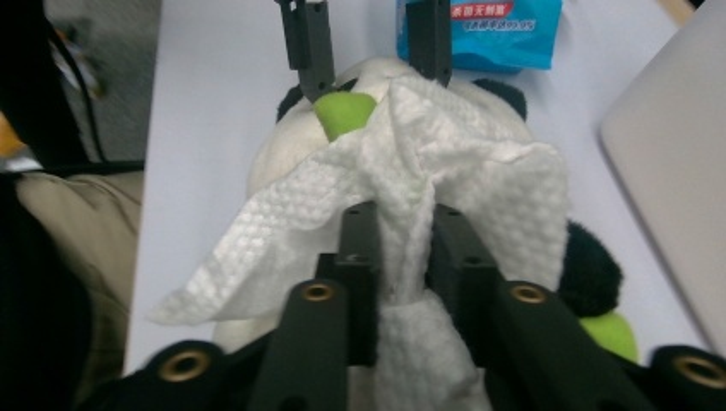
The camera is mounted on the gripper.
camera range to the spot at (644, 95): 24.3 cm
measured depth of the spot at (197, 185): 23.3 cm
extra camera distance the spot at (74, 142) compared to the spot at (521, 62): 18.5 cm
